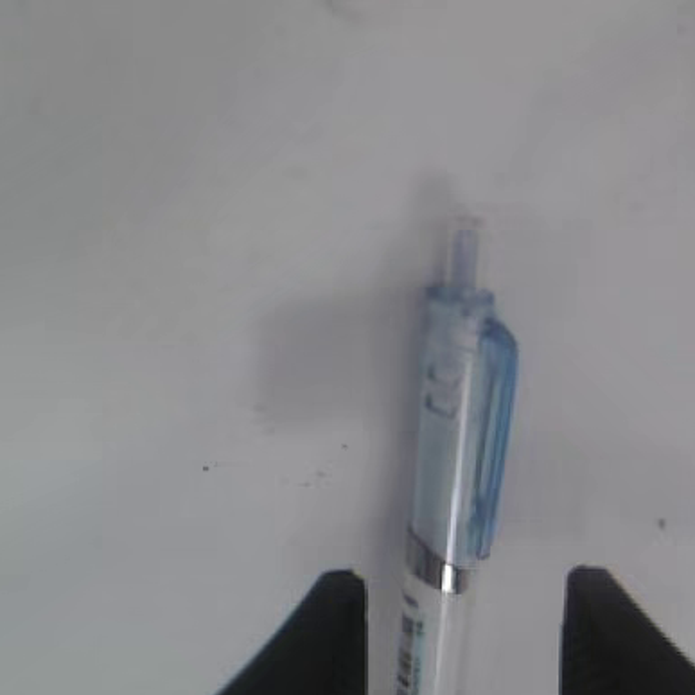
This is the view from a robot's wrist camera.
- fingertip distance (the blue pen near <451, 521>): 0.029 metres.
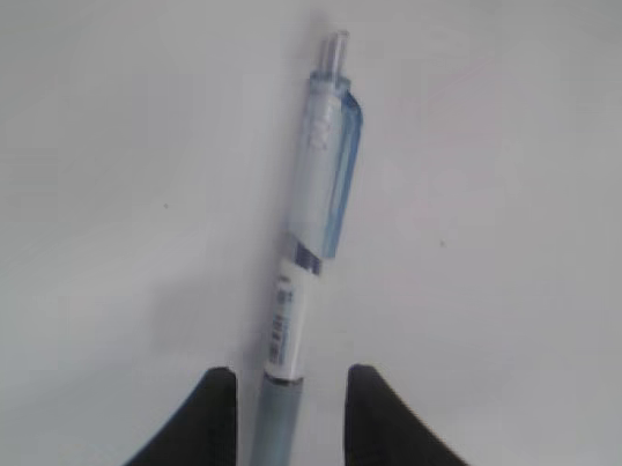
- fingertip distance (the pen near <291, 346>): 0.036 metres.
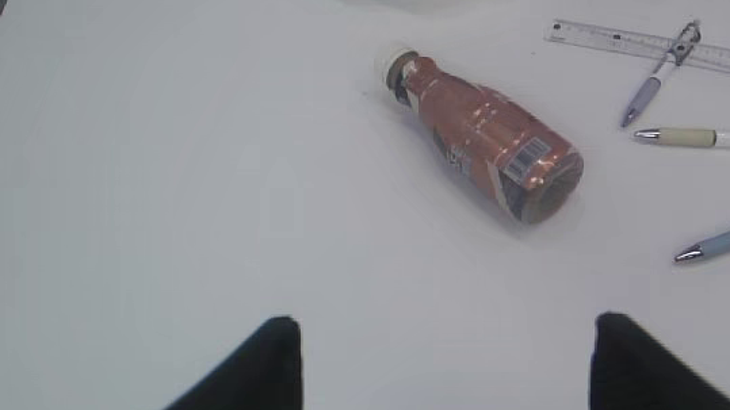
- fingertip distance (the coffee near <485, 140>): 0.296 metres.
